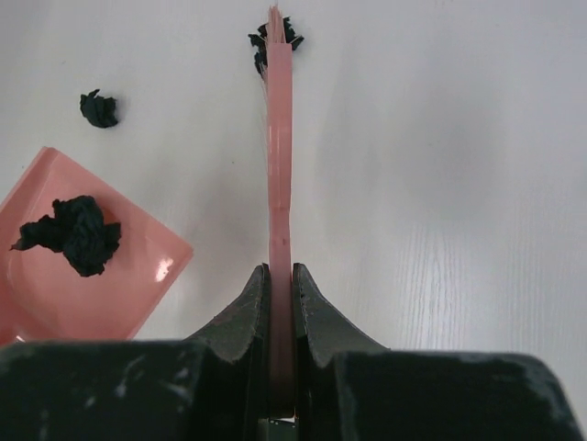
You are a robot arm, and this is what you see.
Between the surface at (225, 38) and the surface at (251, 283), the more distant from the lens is the surface at (225, 38).
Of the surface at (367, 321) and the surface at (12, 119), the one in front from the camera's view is the surface at (367, 321).
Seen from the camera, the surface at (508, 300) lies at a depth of 346 mm.
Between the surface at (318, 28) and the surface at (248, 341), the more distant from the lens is the surface at (318, 28).
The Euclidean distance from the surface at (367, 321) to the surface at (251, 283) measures 272 mm.
